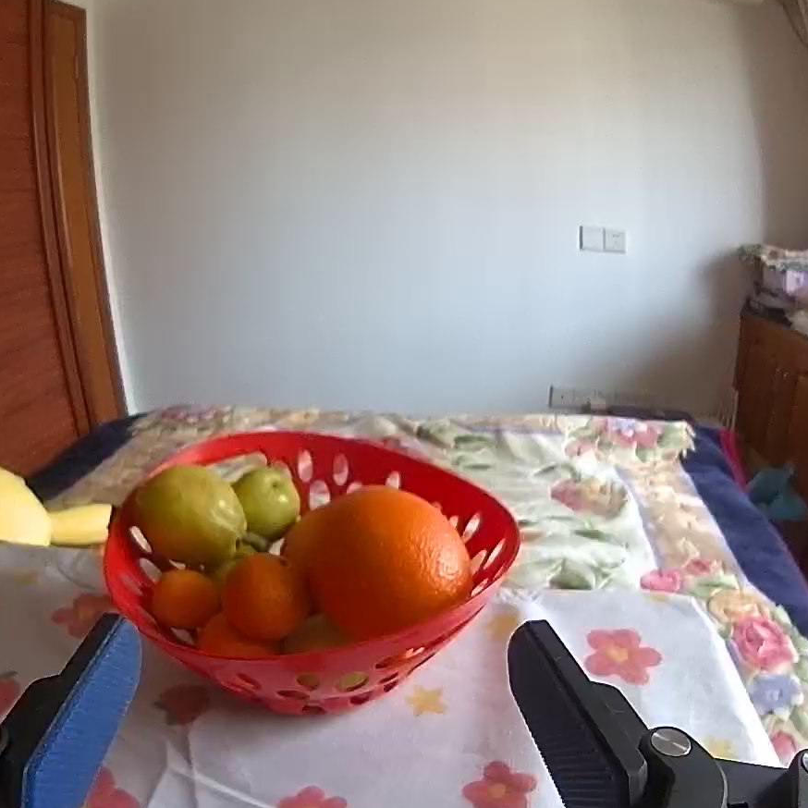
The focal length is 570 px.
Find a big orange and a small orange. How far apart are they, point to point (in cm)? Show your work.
Big orange: at (387, 564), depth ≈ 25.2 cm
Small orange: at (182, 601), depth ≈ 30.1 cm
Gap in the image plane ≈ 11.1 cm
Depth gap = 30.1 - 25.2 = 4.9 cm
Total distance = √(gap in the image plane² + depth gap²) = √(11.1² + 4.9²) = 12.1 cm
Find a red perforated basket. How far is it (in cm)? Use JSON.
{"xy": [321, 680], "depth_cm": 23.4}
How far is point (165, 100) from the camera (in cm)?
181.6
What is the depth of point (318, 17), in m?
1.56
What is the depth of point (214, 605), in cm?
30.9
